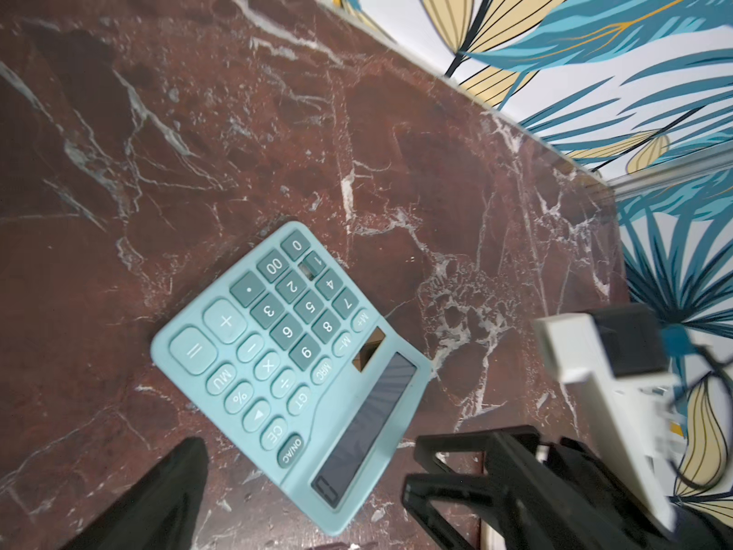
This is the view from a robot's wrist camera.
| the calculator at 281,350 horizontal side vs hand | Left |
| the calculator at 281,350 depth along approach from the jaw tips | 9.2 centimetres |
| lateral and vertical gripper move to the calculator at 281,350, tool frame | Left by 4.1 centimetres and down by 4.1 centimetres |
